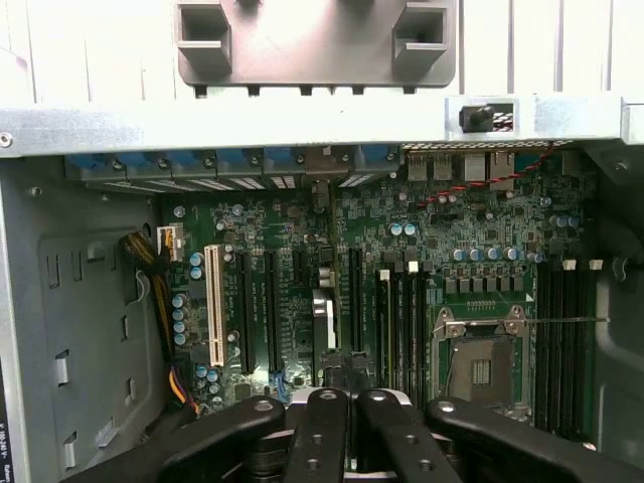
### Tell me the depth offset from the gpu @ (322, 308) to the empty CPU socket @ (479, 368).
The empty CPU socket @ (479, 368) sits 77mm further back.

